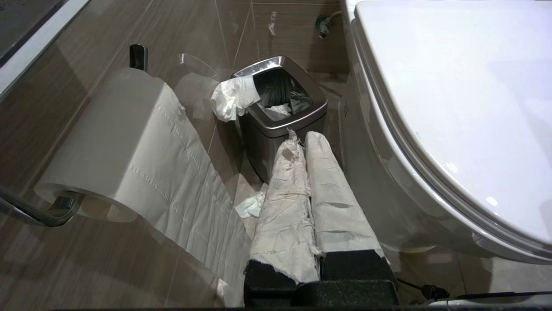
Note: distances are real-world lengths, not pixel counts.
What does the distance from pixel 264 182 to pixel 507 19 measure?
644mm

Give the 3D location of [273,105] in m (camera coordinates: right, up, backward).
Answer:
(-0.009, 0.156, -0.800)

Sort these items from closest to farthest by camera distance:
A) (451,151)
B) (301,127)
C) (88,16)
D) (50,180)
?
(50,180)
(88,16)
(451,151)
(301,127)

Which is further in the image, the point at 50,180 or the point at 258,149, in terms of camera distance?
the point at 258,149

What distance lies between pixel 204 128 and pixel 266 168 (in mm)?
225

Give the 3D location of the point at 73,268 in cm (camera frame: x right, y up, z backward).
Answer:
(-18.5, -9.8, -25.0)

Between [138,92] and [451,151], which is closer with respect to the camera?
[138,92]

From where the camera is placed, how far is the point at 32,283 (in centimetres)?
21.2

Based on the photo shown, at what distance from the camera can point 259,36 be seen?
1005mm

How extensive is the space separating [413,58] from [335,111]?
580 mm

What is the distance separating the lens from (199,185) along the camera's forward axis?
280mm

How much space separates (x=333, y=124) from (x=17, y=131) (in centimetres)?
91.1

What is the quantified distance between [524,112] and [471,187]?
0.161m

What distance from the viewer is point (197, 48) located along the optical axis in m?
0.484

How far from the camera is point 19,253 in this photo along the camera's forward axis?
20.1 centimetres

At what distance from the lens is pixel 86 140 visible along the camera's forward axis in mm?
172

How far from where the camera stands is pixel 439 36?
477 millimetres

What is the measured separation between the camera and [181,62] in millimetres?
422

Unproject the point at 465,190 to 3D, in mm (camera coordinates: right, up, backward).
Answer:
(228, -37, -333)

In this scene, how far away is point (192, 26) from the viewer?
0.451 metres

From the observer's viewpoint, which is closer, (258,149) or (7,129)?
(7,129)

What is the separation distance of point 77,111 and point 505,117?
0.510m

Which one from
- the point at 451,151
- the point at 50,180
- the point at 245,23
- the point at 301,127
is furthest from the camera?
the point at 245,23
